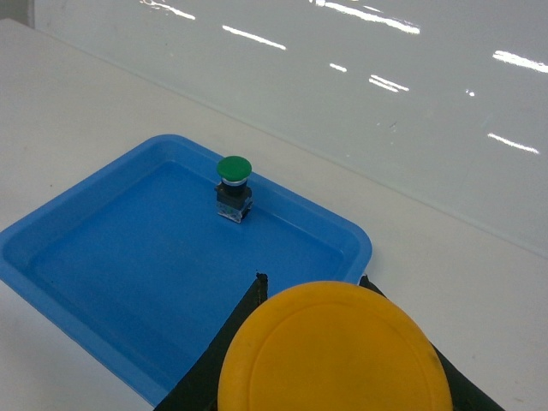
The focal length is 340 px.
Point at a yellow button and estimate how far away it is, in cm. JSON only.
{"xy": [328, 346], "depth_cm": 6.5}
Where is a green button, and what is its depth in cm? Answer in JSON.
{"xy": [235, 169], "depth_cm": 37.2}
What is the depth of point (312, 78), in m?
0.511
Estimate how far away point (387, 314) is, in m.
0.071
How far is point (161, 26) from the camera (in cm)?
60.0
